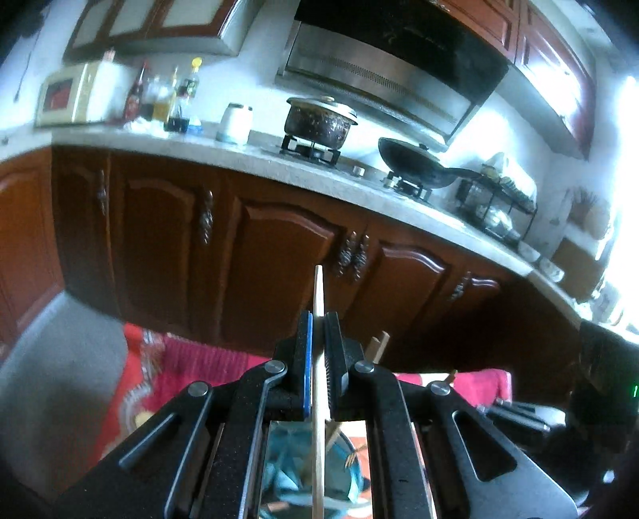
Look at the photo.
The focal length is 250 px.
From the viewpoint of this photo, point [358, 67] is 779mm away.
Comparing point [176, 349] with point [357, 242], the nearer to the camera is point [176, 349].
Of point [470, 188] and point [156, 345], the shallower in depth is point [156, 345].
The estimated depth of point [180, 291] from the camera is 726mm.
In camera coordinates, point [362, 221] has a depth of 639mm.
